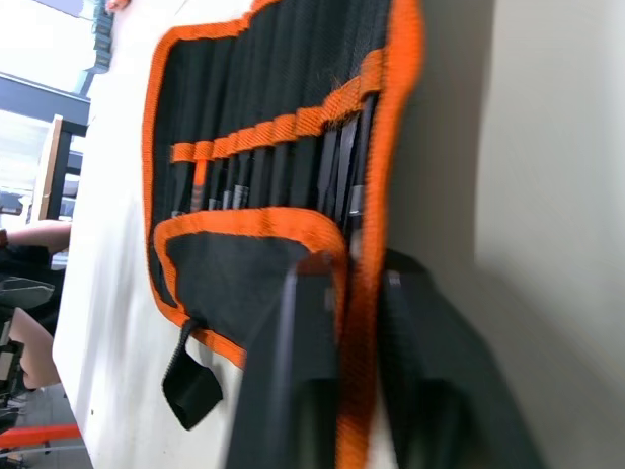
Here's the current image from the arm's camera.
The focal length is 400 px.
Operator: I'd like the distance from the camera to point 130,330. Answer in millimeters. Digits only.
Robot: 318
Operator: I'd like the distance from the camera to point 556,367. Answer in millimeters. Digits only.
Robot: 78
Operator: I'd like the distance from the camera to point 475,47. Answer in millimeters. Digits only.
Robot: 101
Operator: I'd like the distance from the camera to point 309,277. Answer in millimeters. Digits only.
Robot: 76
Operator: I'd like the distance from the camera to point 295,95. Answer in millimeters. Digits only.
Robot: 142
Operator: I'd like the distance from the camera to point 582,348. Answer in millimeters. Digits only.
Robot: 75
